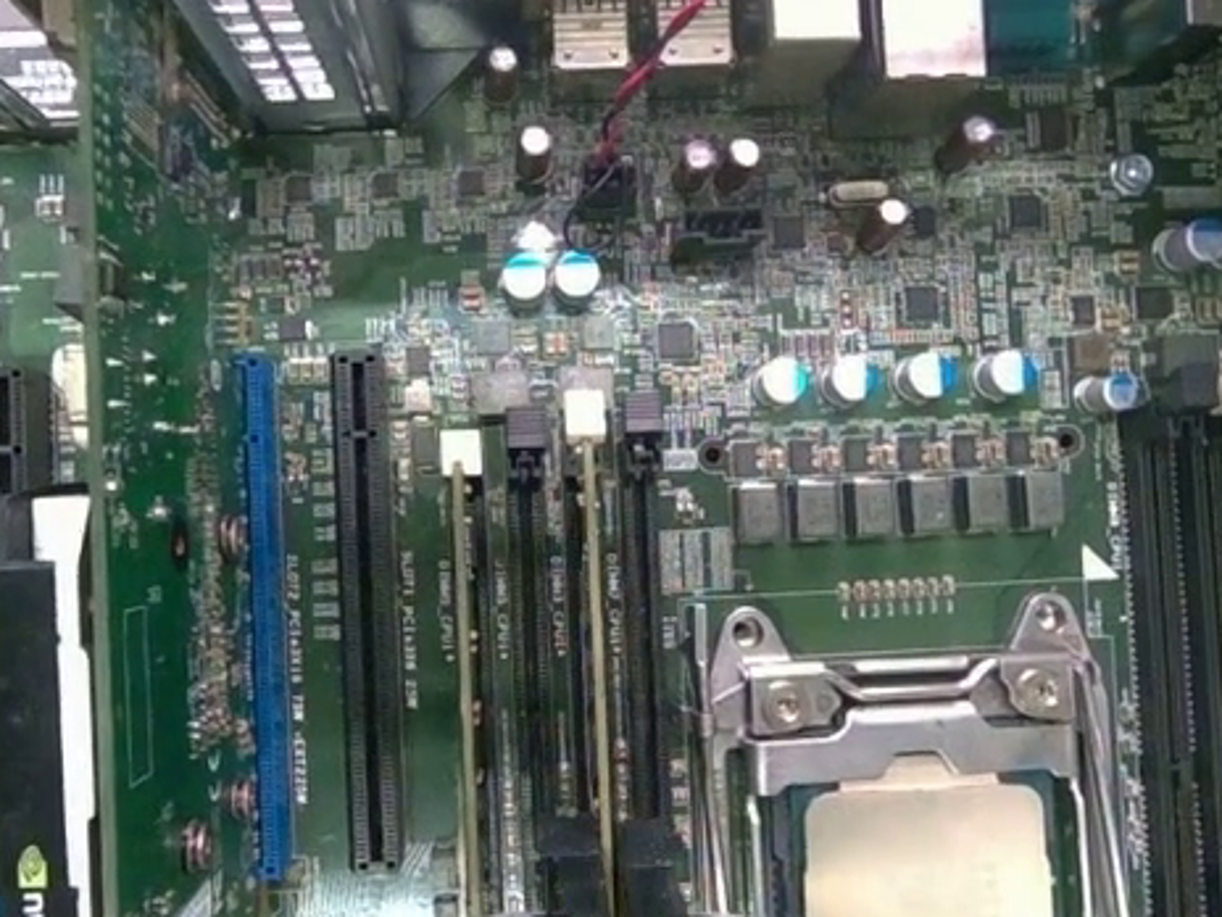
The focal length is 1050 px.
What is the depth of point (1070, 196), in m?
0.196
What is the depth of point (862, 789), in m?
0.184
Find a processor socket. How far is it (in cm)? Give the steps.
Pixel: (928, 847)
Endpoints: (807, 872), (1049, 872)
Size in the image = 1049 − 807 = 242 px
True size ≈ 4.3 cm
Depth = focal length × true size ÷ size in the image = 1050 × 4.3 ÷ 242 = 18.7 cm
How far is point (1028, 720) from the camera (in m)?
0.186
